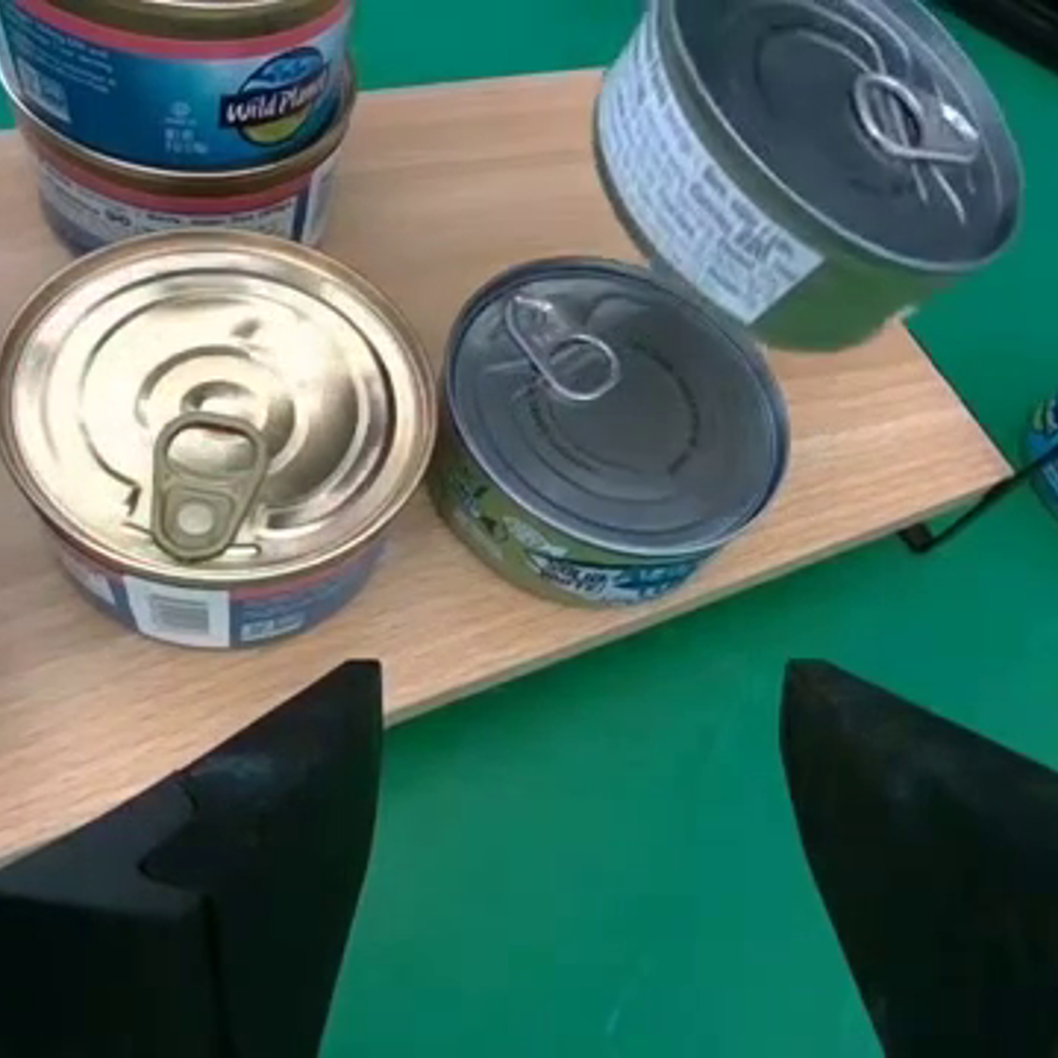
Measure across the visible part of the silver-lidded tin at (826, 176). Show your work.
Real span ≈ 8.4 cm
Endpoints: (601, 176), (1021, 176)
Span in pixels = 1021 − 601 = 420 px
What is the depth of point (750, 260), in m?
0.174
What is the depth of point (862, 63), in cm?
18.9
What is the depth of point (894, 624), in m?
0.313
